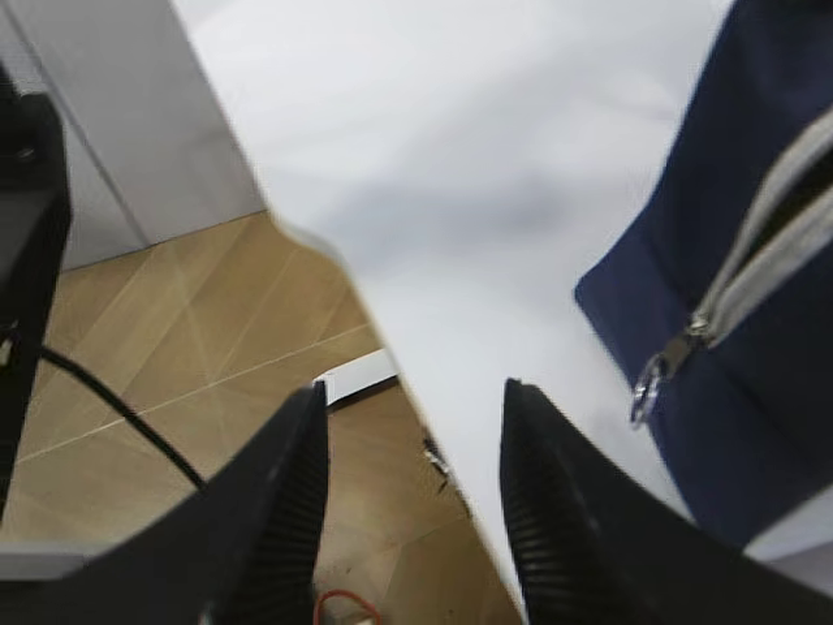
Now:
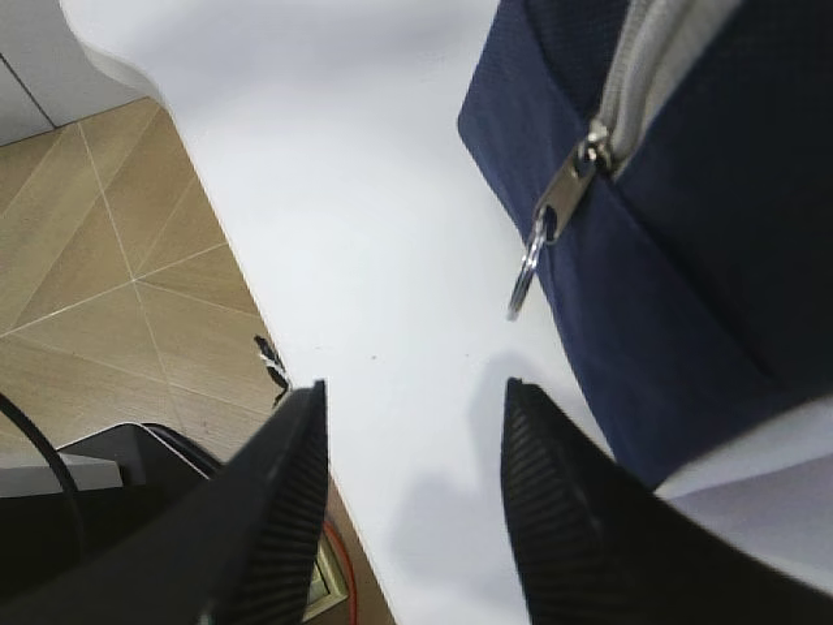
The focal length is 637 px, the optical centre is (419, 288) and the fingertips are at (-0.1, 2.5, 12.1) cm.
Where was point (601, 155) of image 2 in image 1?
[701, 334]
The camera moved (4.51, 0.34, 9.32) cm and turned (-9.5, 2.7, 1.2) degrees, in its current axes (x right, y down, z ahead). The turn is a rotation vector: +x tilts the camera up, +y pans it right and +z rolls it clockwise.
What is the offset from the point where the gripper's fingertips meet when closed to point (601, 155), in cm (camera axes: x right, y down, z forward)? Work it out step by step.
Match in image 1: (701, 334)
Lens distortion: small
With the camera's turn undone = (701, 334) rotated by (9.5, -2.7, -1.2) degrees = (666, 223)
Disparity in y = 223 − 155 = 68 px
Pixels from centre = 223 − 288 = -65 px
Depth = (focal length × move down − pixels from centre × move ahead) / disparity = (637 × 0.34 − (-65) × 9.32) / 68 = (216.58 − (-605.8)) / 68 = 822.38 / 68 = 12.1 cm
Right of the camera = (x − centre x) × depth / focal length = (601 − 419) × 12.1 / 637 = 3.5 cm
Down from the camera = (y − centre y) × depth / focal length = (155 − 288) × 12.1 / 637 = -2.5 cm
From the fingertips = (right, down, depth) − fingertips = (3.5, -2.5, 12.1) − (-0.1, 2.5, 12.1) = (3.6, -5.0, 0.0) cm
Between the fingers? no
